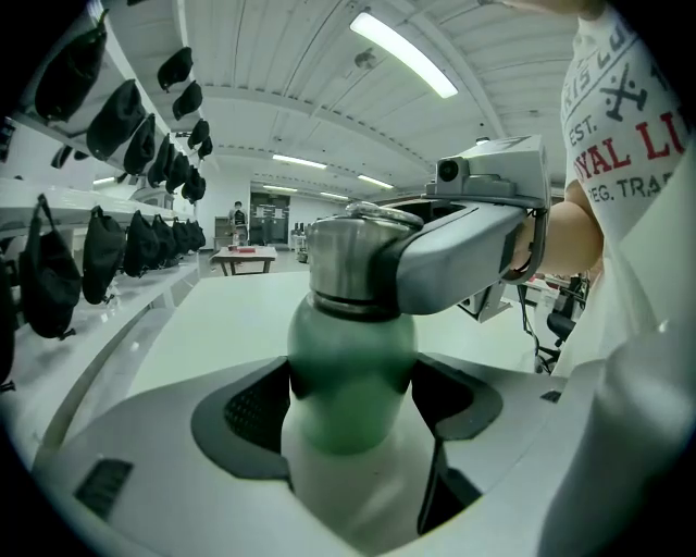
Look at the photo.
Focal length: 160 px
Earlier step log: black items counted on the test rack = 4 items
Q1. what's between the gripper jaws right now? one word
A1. Bottle

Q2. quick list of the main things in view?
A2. Hanging black caps or bags, white tables, ceiling lights, a person, handheld device, green-and-metal object

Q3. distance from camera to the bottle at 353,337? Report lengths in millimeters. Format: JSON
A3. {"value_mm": 77}

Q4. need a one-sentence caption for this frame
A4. A fisheye wrist view of a bright workshop with rows of black items hanging on the left and a person in a printed white shirt on the right.

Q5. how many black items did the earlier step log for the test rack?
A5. The earlier step logged 4 items on the test rack.

